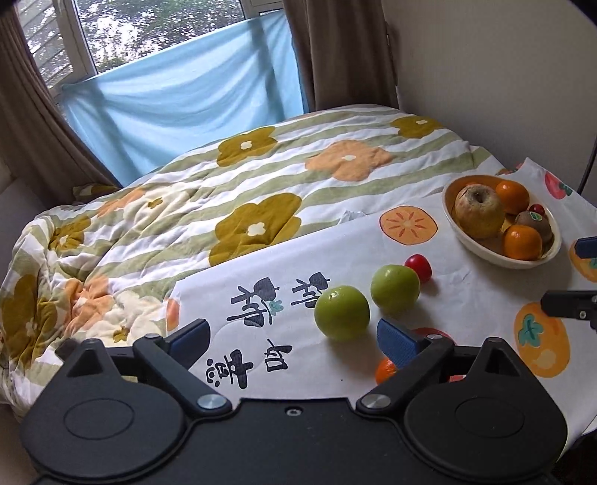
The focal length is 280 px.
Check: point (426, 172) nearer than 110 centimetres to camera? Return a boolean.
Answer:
true
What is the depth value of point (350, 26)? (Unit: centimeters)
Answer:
Depth: 106.7 centimetres.
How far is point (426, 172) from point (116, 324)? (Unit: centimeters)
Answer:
About 100.4 centimetres, straight-line.
